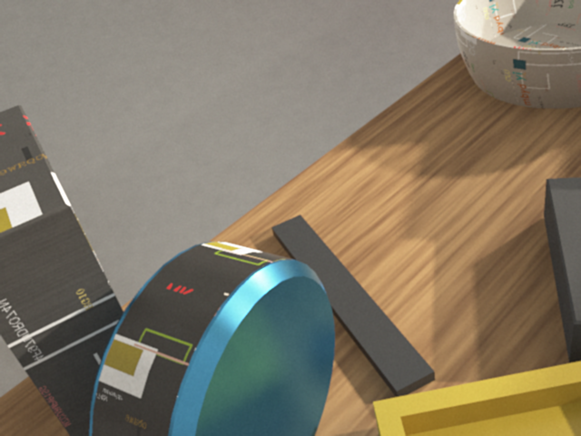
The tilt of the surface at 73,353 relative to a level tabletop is 90 deg.
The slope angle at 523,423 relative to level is 0 deg.
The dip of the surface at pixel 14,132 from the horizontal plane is 0 deg.
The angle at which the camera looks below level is 38 deg.
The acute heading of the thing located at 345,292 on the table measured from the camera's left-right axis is 65 deg.
